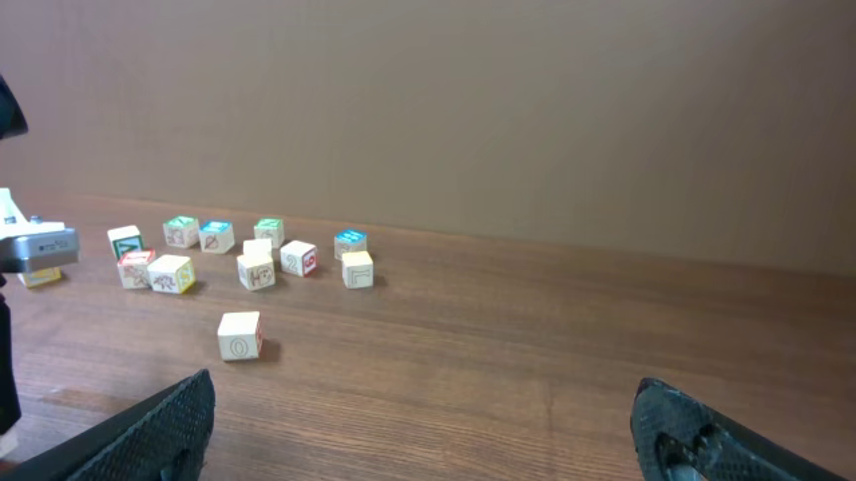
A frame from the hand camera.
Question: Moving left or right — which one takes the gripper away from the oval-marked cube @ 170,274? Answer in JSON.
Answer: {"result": "right"}

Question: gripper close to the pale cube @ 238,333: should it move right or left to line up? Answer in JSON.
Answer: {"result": "left"}

